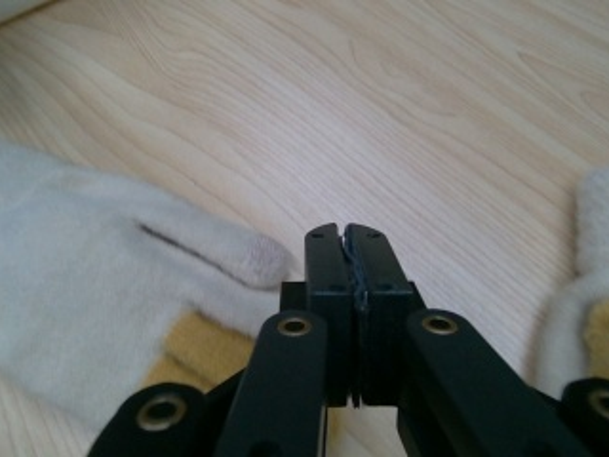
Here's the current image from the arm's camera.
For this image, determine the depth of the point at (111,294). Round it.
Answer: Approximately 6 inches.
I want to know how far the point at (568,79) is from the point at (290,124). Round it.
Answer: Approximately 6 inches.
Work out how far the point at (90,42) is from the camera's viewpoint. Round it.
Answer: Approximately 10 inches.
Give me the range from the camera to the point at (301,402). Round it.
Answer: Approximately 2 inches.
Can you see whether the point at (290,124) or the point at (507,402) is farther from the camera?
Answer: The point at (290,124).
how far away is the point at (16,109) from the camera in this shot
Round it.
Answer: Approximately 9 inches.
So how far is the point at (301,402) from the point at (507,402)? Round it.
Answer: Approximately 1 inch.
